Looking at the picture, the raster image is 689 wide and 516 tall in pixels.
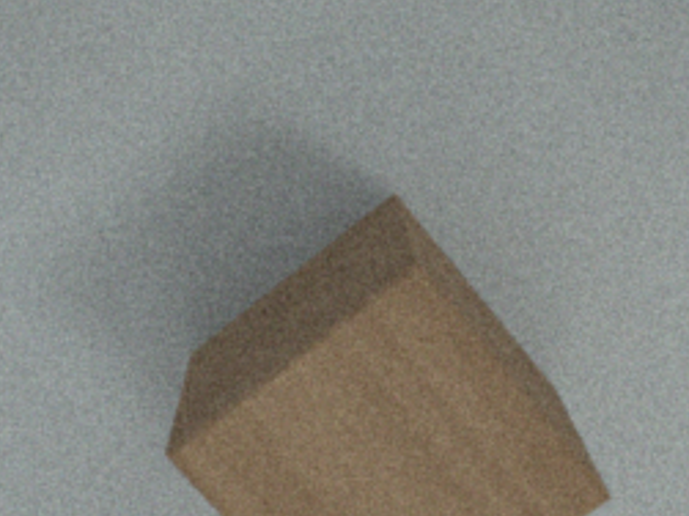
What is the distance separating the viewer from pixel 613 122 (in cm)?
26.4

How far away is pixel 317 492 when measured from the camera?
0.223m

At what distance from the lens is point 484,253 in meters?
0.270

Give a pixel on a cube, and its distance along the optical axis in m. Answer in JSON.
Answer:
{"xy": [380, 437], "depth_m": 0.221}

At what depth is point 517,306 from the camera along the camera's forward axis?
10.77 inches

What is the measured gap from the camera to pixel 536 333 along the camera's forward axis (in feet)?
0.903

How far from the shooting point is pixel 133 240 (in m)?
0.267
